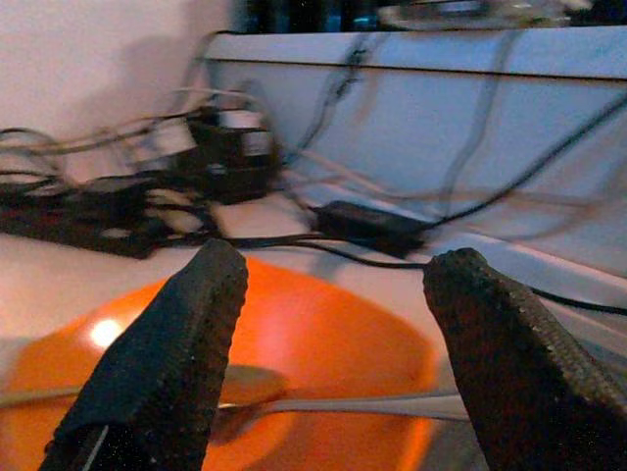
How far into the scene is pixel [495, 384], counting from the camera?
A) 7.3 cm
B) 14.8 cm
A
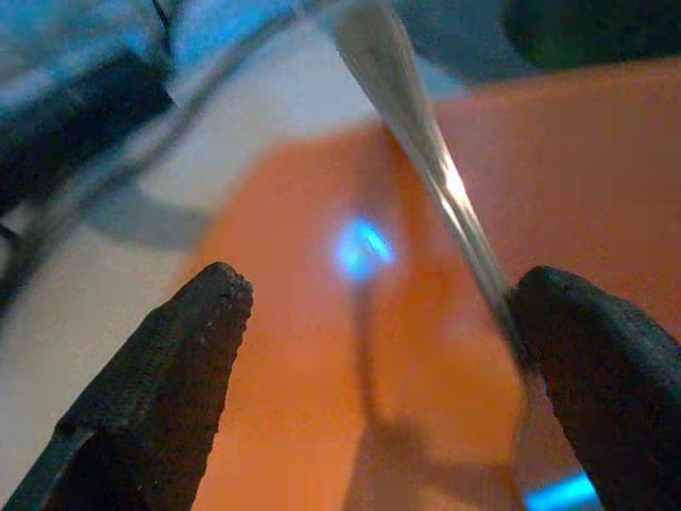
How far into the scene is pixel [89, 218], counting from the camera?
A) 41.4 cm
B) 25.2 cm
B
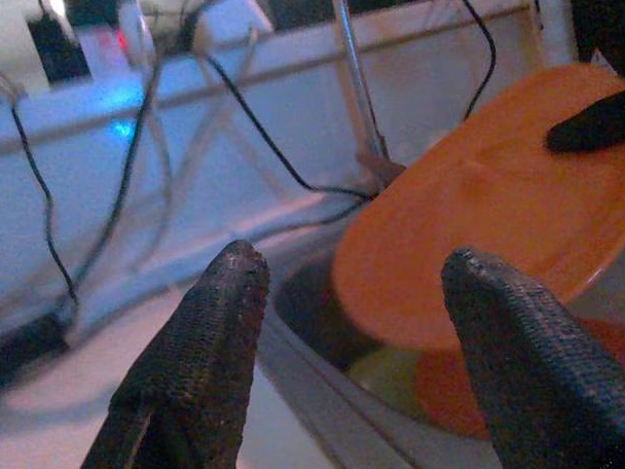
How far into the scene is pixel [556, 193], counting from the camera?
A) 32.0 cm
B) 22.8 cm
B
